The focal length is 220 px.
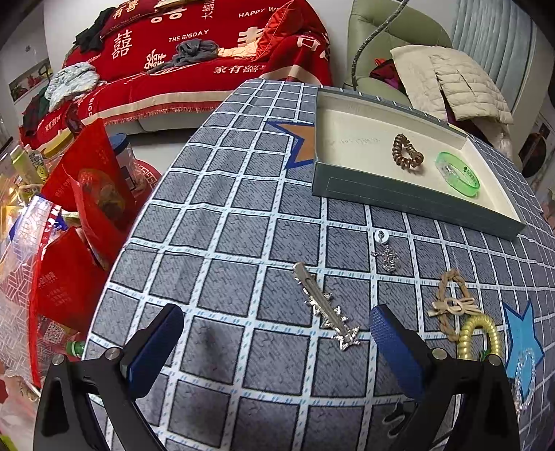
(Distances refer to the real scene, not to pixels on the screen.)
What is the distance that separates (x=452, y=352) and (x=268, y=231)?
170 mm

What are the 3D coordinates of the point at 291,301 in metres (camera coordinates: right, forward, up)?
(0.009, 0.134, -0.047)

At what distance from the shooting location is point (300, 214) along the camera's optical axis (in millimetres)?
178

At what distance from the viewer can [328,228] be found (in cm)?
17.0

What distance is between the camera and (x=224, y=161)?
0.215 m

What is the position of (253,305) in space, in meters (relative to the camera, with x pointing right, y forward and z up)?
(-0.015, 0.131, -0.049)

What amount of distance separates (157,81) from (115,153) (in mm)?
814

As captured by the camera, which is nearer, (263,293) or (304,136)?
(263,293)

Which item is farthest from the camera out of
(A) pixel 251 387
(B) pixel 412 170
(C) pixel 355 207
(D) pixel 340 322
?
(B) pixel 412 170

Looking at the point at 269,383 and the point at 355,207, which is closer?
the point at 269,383

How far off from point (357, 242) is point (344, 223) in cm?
1.9

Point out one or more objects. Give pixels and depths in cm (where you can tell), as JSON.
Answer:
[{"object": "red-covered sofa", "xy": [200, 54], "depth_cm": 92.6}, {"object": "green armchair", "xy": [393, 36]}, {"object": "brown coil hair tie", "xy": [406, 157]}, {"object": "yellow coil tie", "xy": [479, 336]}, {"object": "green bangle", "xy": [457, 173]}, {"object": "silver charm", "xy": [384, 249], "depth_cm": 15.9}]

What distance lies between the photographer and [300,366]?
0.109 metres

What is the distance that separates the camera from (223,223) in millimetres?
170

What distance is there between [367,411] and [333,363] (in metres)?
0.040

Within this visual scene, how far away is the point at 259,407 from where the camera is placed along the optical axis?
93 millimetres

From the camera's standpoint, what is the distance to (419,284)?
142 millimetres

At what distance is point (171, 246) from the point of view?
155 mm
